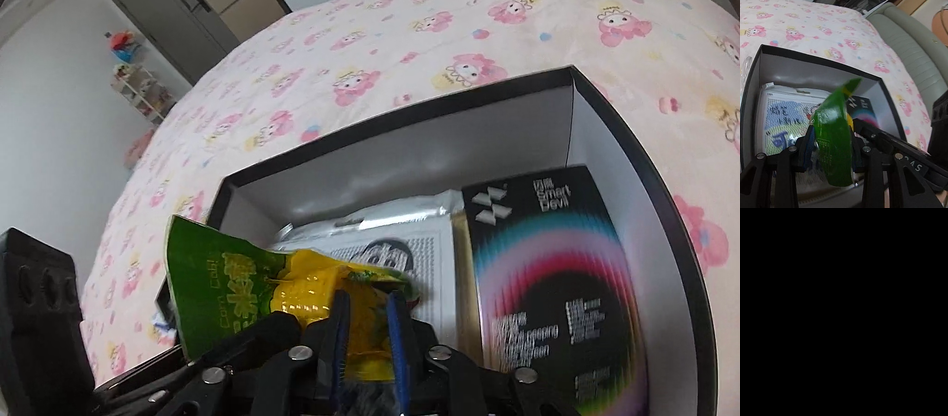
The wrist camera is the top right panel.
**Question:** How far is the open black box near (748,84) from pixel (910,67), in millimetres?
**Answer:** About 838 mm apart.

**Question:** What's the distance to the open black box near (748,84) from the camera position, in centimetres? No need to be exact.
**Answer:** Somewhere near 8 cm.

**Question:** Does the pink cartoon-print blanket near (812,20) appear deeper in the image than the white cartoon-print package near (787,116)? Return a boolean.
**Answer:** True

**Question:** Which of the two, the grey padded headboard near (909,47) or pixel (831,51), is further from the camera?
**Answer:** I think the grey padded headboard near (909,47).

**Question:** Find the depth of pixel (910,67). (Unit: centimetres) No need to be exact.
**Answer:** Its depth is about 64 cm.

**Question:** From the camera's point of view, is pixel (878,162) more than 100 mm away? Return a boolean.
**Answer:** False

